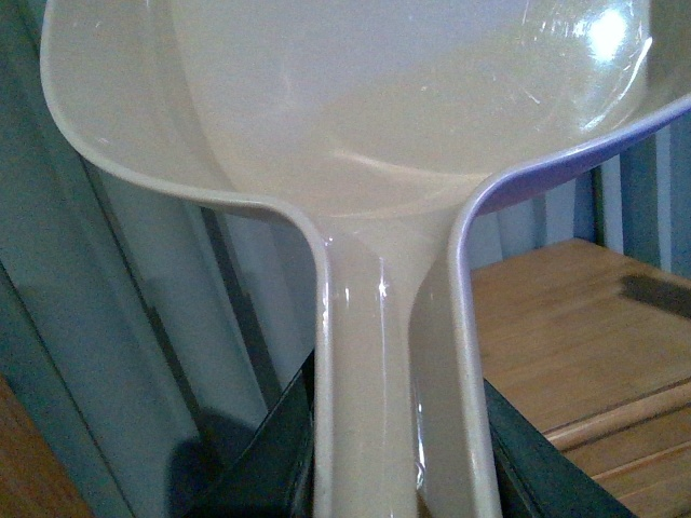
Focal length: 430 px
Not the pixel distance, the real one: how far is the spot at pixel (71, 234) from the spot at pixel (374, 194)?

64.7 cm

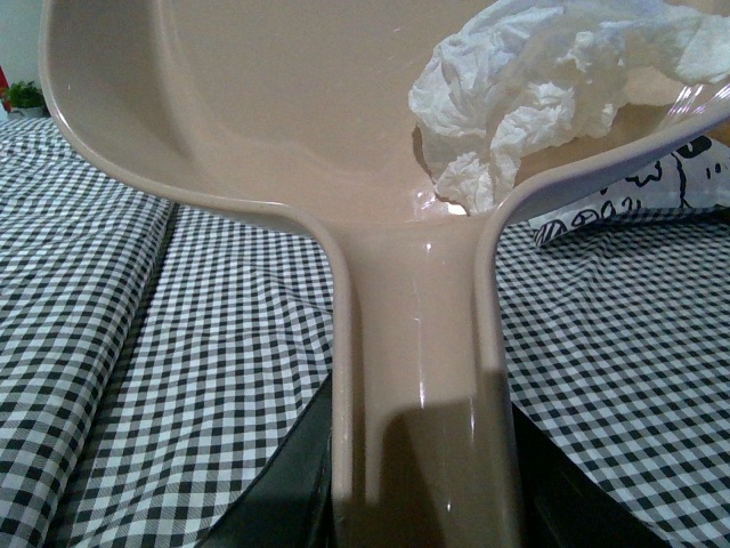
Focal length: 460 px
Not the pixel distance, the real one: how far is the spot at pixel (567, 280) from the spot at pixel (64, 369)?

66.1 cm

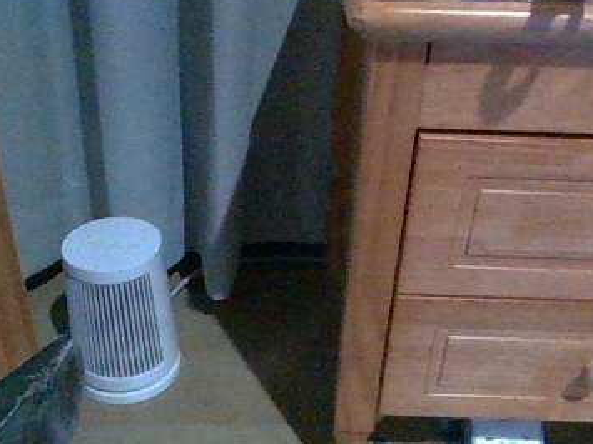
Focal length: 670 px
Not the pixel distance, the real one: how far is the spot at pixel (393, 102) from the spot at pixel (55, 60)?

47.9 cm

